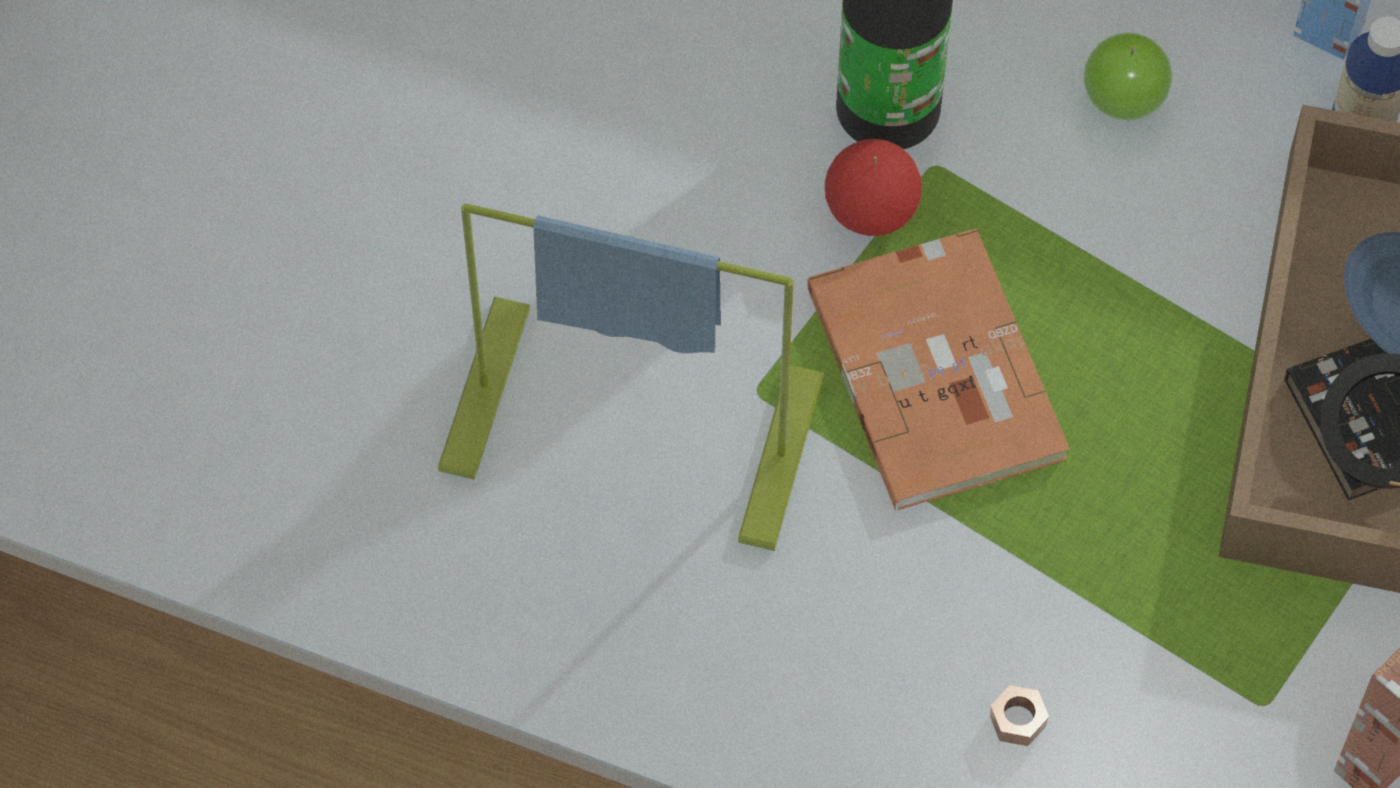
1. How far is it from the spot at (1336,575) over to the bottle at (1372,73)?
1.4 ft
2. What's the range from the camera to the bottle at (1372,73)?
10.0 ft
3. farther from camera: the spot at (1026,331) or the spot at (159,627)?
the spot at (159,627)
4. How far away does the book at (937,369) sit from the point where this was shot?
9.9 ft
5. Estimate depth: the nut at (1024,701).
9.4 ft
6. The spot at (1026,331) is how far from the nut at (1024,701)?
1.1 ft
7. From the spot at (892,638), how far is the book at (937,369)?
0.8 ft
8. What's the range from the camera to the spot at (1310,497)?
9.7 ft
